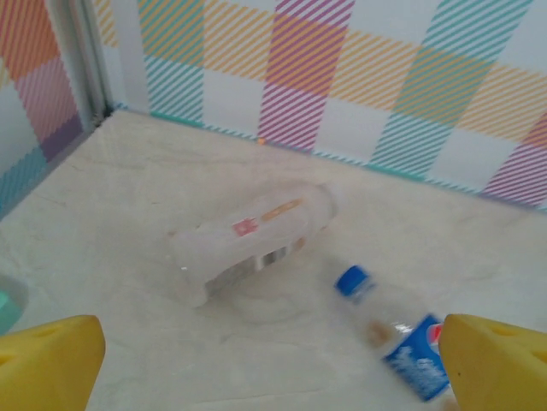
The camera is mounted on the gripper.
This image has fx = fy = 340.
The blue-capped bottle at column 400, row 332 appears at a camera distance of 26.5 cm.
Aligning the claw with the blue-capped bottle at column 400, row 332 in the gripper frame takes 10.4 cm to the right and 13.4 cm down.
